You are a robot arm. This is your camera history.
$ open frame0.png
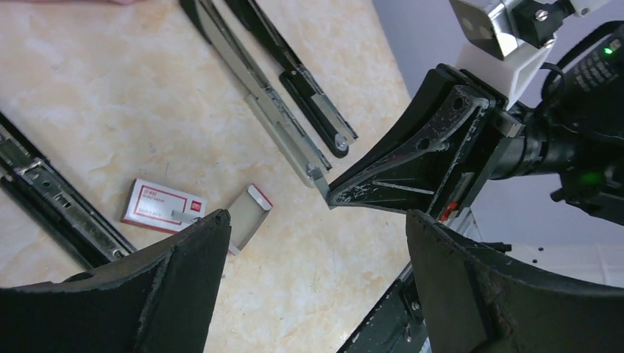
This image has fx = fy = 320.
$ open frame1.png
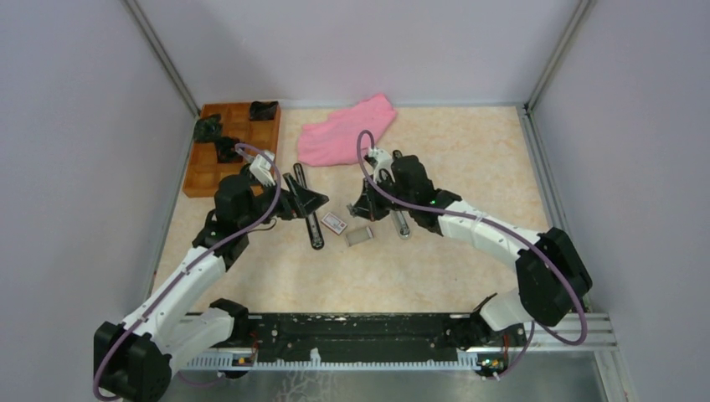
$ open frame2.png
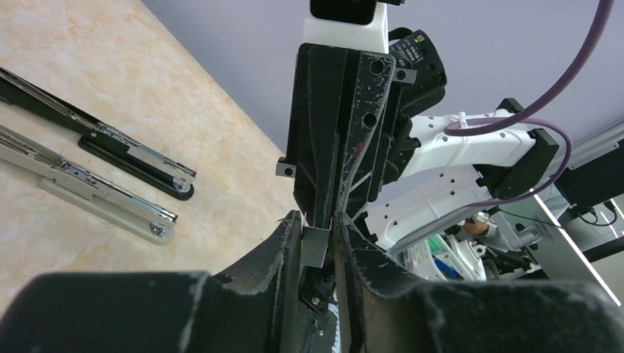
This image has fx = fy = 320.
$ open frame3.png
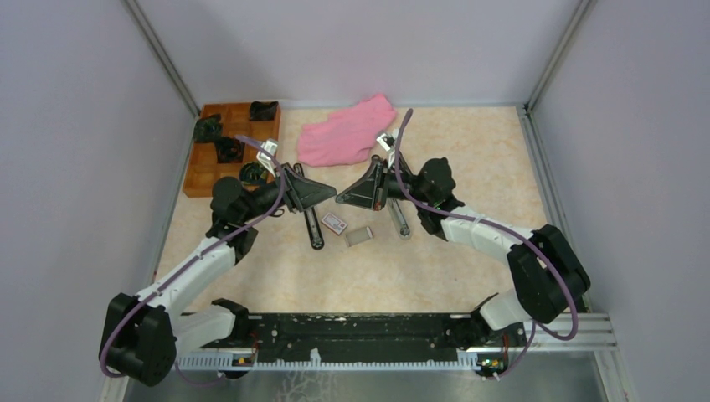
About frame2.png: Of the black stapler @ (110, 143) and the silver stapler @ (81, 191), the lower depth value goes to the silver stapler.
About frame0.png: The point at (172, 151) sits 32.0 cm from the camera.
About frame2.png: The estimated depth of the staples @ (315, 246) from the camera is 15.8 cm.
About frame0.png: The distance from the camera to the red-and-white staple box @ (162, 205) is 28.8 cm.
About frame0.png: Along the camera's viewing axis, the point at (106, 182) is 27.2 cm out.
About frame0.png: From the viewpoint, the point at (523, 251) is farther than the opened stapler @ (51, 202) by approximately 24.3 cm.
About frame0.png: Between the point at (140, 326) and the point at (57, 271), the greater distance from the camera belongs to the point at (57, 271).
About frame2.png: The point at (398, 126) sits 32.0 cm from the camera.
